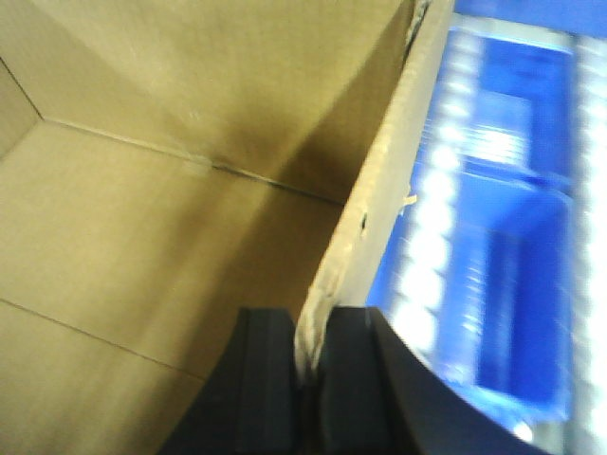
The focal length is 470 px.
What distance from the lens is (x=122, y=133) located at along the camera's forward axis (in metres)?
0.383

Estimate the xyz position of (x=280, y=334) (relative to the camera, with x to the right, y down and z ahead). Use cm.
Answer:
(-0.5, 2.6, 10.0)

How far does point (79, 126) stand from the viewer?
39.5 centimetres

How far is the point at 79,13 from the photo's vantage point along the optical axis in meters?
0.287

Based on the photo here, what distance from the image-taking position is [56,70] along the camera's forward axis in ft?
1.119

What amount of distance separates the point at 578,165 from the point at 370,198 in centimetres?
39.2

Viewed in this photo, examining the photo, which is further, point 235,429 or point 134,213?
point 134,213

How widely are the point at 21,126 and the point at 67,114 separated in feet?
0.132

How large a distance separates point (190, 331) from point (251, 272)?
2.16 inches

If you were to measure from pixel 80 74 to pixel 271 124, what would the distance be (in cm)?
14.6

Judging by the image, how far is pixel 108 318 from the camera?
1.001 ft

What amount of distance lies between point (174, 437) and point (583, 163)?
0.468 metres

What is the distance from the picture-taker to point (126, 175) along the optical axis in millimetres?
370

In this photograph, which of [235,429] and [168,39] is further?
[168,39]

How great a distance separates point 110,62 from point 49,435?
23.4 cm

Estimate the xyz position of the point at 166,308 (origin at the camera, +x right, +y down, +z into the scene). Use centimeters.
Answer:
(-8.9, 6.4, 30.7)

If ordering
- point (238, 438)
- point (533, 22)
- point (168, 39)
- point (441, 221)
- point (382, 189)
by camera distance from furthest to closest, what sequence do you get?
point (533, 22) → point (441, 221) → point (168, 39) → point (382, 189) → point (238, 438)

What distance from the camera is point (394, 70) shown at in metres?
0.240

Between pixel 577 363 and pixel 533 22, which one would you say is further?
pixel 533 22

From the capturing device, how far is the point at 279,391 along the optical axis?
0.082 meters

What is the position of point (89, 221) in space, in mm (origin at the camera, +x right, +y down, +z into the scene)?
(-157, 8, 347)

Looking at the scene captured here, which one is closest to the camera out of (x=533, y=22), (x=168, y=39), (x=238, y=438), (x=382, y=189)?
(x=238, y=438)

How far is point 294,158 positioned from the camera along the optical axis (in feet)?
1.084
